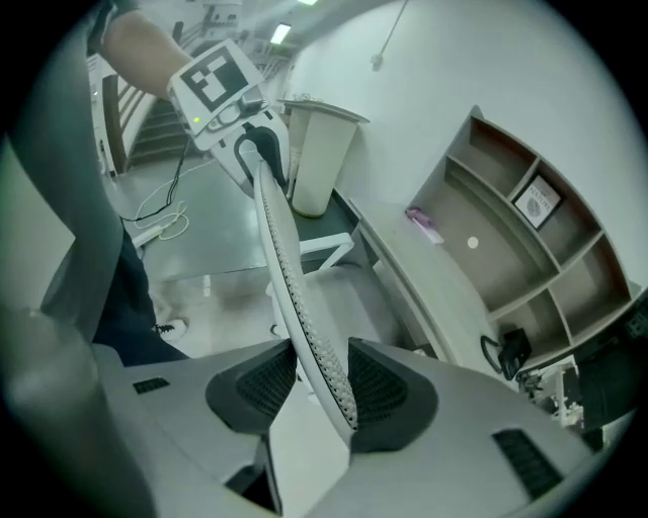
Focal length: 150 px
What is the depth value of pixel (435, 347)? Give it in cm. 36.7
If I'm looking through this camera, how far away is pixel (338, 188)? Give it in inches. 54.5
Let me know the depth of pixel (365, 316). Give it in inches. 24.5
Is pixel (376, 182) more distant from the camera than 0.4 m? Yes
